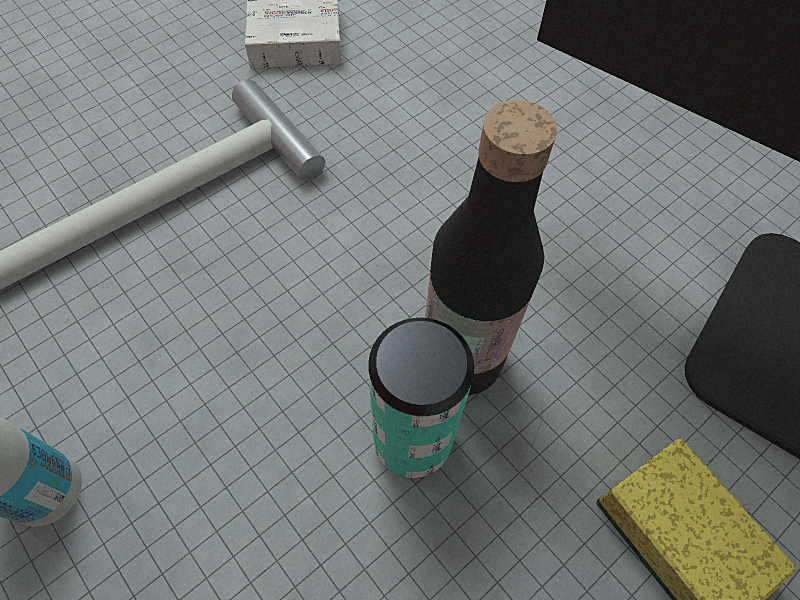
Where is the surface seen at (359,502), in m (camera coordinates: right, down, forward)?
(-0.026, 0.131, 0.407)

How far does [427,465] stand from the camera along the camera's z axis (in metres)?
0.387

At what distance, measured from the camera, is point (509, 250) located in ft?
0.993

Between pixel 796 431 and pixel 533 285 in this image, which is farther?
pixel 796 431

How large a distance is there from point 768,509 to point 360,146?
413 mm

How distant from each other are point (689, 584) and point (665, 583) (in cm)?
2.6

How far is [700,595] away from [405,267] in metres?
0.289

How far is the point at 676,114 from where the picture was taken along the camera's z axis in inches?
22.84

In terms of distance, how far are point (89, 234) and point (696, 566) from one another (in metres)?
0.473

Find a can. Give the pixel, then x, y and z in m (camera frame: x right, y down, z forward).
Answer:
[418, 394], at (0.009, 0.045, 0.302)

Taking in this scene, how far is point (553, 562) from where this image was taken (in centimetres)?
39.1

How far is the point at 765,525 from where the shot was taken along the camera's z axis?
404 millimetres

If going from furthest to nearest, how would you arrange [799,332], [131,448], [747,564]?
[799,332] → [131,448] → [747,564]

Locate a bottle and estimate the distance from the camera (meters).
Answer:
(494, 239), 0.298 meters

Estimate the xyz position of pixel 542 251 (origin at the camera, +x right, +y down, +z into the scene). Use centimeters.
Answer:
(7.5, -2.5, 33.1)

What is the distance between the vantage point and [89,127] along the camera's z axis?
56.1cm

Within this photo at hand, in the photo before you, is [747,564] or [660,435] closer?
[747,564]

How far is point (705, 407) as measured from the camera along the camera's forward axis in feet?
1.452

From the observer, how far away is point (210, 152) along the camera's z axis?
515mm
